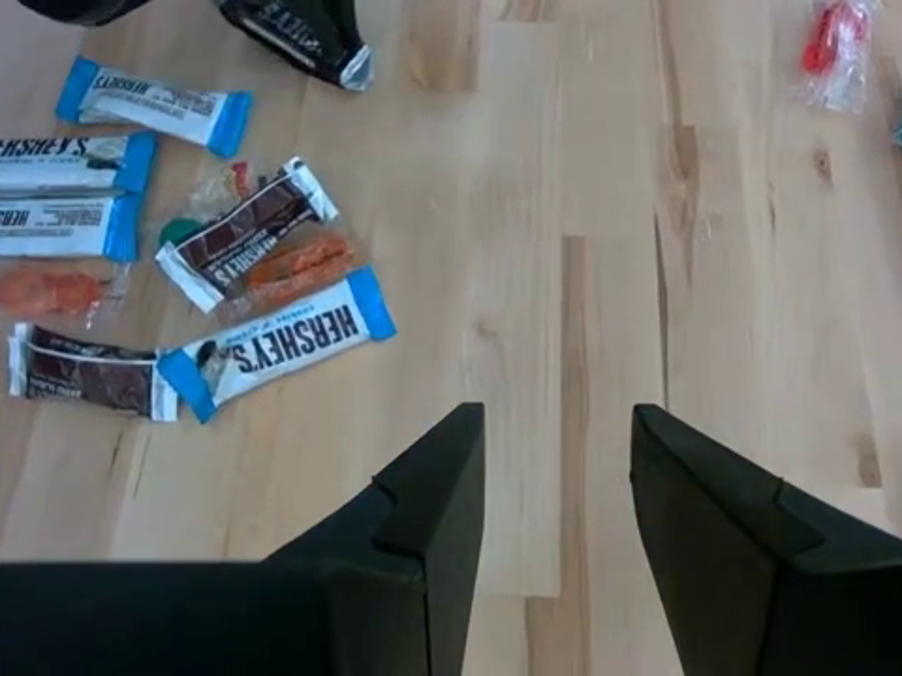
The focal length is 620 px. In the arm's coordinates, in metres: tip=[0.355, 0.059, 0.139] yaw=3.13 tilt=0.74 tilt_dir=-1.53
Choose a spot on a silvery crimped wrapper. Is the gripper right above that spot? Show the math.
Silvery crimped wrapper: pixel (305, 29)
Where the gripper would land: (558, 518)
Offset right in the picture: about -0.120 m
Offset up in the picture: about 0.225 m
Picture right, in the arm's axes = (cos(yaw), sin(yaw)) = (cos(3.13), sin(3.13)) = (-1.000, 0.012)
Picture up, in the arm's axes = (-sin(yaw), cos(yaw)) = (-0.012, -1.000)
Move = offset right * picture right + offset up * picture up = -0.120 * (-1.000, 0.012) + 0.225 * (-0.012, -1.000) = (0.117, -0.226) m
New position = tip + move = (0.355, 0.059) + (0.117, -0.226) = (0.472, -0.167) m
Length of the move = sqrt(0.117^2 + (-0.226)^2) = 0.254 m
Lined up (within 0.02 m)? 0.254 >= 0.02, so no
